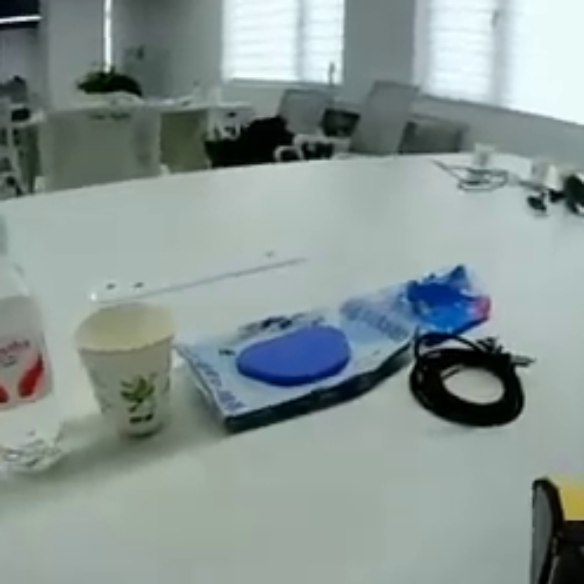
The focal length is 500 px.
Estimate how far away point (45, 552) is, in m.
0.249
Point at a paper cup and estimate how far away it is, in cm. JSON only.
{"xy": [140, 394], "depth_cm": 33.5}
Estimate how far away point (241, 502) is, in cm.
29.7
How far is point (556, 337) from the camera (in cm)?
48.7
